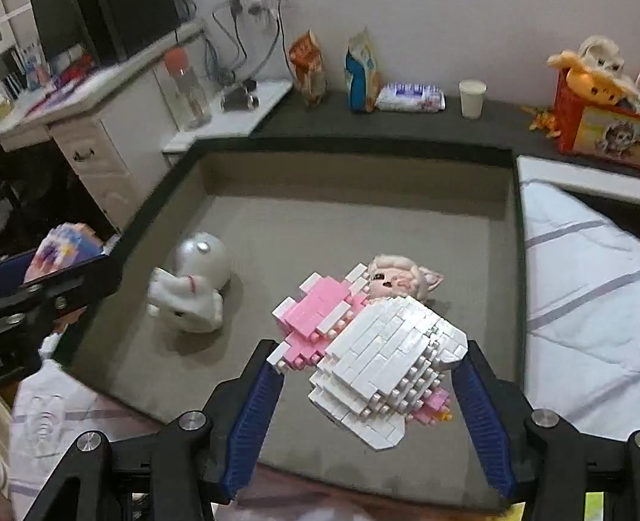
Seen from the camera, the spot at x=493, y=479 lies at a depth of 6 centimetres.
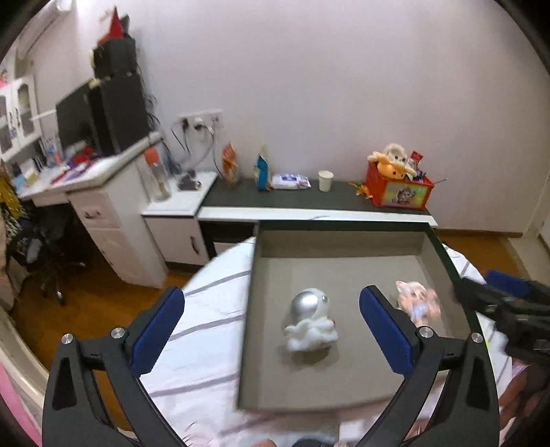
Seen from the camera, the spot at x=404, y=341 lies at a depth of 6 centimetres.
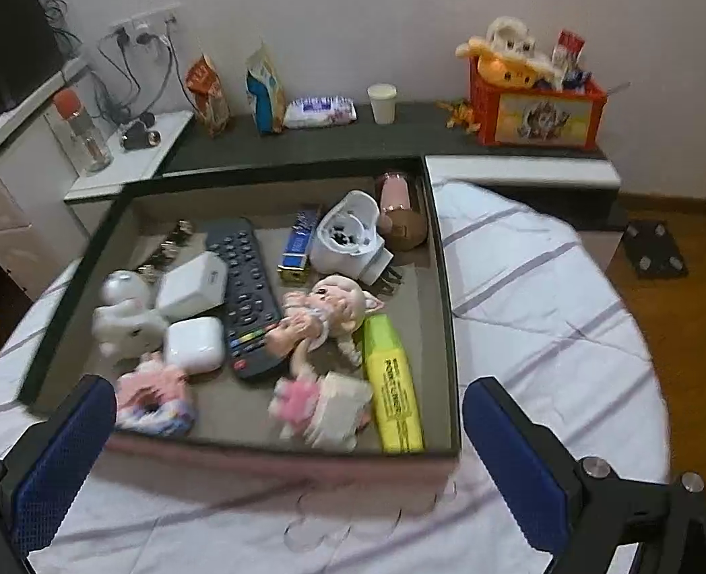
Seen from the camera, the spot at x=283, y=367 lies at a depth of 27 centimetres.
